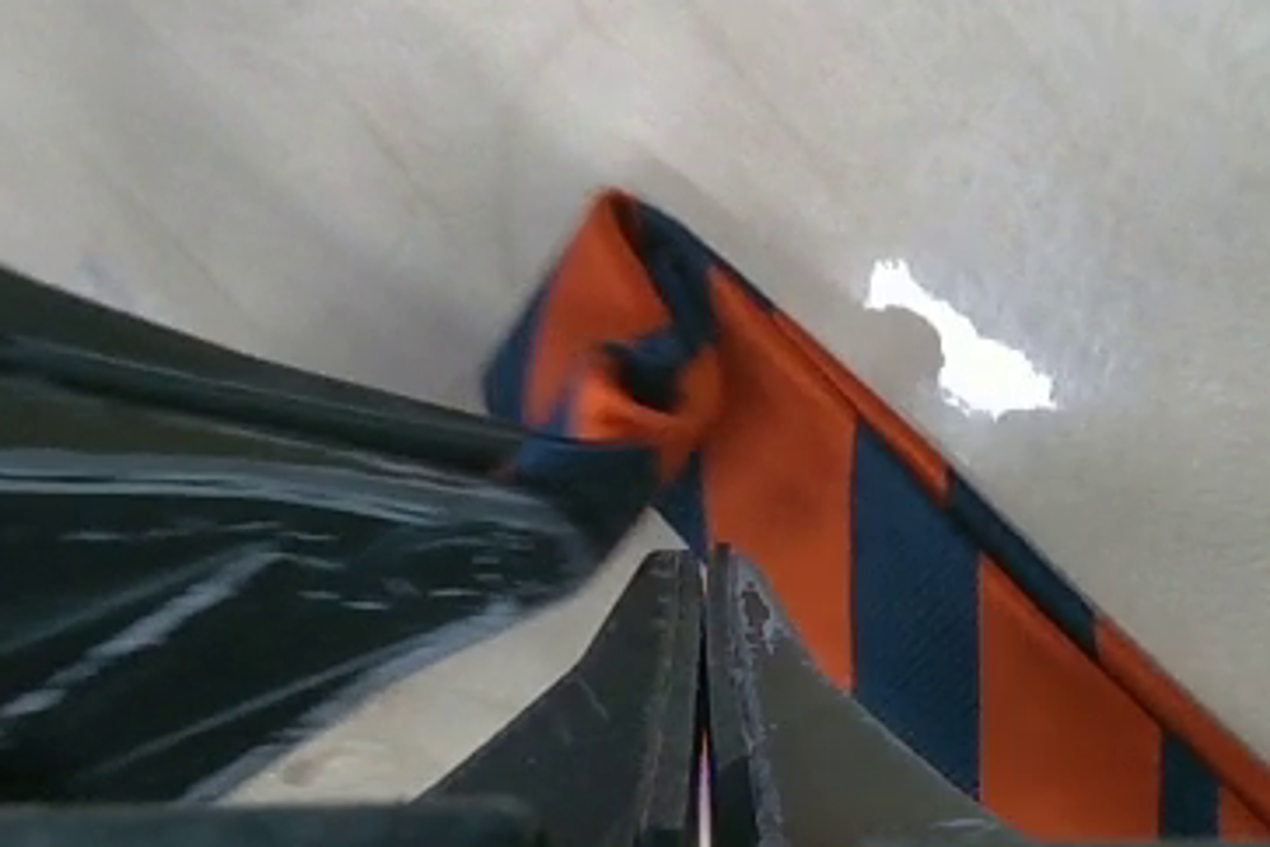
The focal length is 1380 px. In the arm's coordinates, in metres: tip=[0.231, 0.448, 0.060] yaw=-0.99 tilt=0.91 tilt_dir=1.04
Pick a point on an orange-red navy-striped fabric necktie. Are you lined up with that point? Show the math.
Orange-red navy-striped fabric necktie: at (669, 393)
Where the gripper would land if lowered straight down: (880, 517)
Offset right in the image: about -0.018 m
Offset up in the image: about 0.019 m
Image right, in the arm's axes = (cos(yaw), sin(yaw)) = (cos(-0.99), sin(-0.99)) = (0.549, -0.836)
Image up, in the arm's axes = (-sin(yaw), cos(yaw)) = (0.836, 0.549)
Move = offset right * image right + offset up * image up = -0.018 * (0.549, -0.836) + 0.019 * (0.836, 0.549) = (0.006, 0.025) m
New position = tip + move = (0.231, 0.448) + (0.006, 0.025) = (0.237, 0.473) m
Length of the move = sqrt(0.006^2 + 0.025^2) = 0.026 m
Lined up (within 0.02 m)? 0.026 >= 0.02, so no
